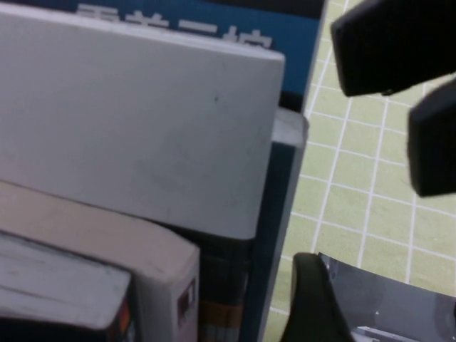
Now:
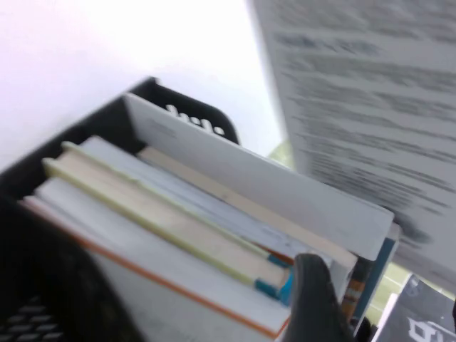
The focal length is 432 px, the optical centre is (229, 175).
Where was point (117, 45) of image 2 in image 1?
out of view
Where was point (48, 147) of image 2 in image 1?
out of view
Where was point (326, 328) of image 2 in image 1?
on the gripper
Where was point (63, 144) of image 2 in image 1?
out of view
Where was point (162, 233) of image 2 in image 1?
out of view
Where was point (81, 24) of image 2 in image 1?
out of view
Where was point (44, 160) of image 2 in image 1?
out of view
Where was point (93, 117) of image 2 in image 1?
out of view
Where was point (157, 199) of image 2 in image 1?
out of view
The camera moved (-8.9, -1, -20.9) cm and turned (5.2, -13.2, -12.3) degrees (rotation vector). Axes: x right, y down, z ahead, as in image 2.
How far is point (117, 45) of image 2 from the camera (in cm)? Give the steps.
Same point in image 1: out of view, so can't triangulate
Depth by eye: about 35.4 cm
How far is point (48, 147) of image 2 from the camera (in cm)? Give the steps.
Same point in image 1: out of view, so can't triangulate
Depth by eye: about 32.9 cm
